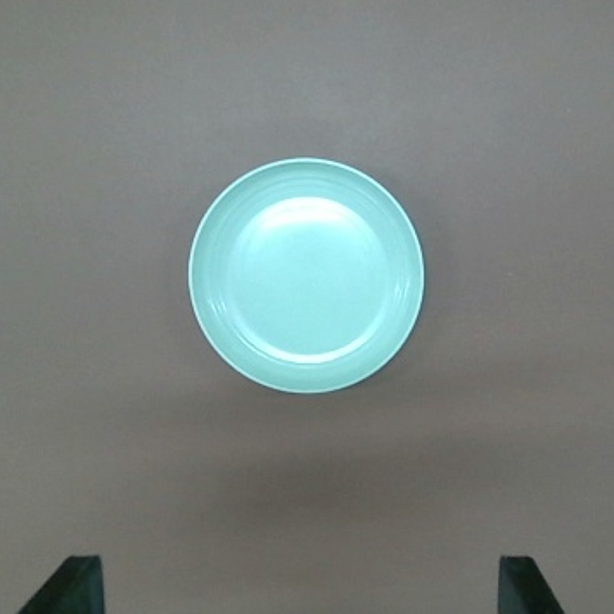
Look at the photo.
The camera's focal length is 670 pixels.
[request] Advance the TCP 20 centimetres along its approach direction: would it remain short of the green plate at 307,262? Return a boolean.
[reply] true
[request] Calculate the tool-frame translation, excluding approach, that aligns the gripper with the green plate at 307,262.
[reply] left 2.3 centimetres; up 7.3 centimetres
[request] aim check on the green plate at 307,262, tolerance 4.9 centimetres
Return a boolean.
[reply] false
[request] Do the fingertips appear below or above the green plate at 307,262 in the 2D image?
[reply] below
